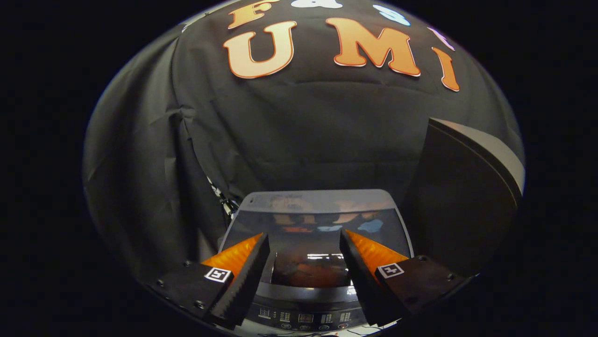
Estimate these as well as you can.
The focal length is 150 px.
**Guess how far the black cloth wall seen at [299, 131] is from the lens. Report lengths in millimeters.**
Somewhere near 564 mm.

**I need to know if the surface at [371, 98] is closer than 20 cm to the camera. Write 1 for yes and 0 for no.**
0

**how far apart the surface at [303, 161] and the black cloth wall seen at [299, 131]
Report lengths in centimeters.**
My estimate is 14.5 cm.

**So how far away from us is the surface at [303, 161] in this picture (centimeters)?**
It's about 62.8 cm away.

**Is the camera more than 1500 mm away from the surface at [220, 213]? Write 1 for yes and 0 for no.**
0

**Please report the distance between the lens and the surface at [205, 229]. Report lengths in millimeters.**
That's 631 mm.

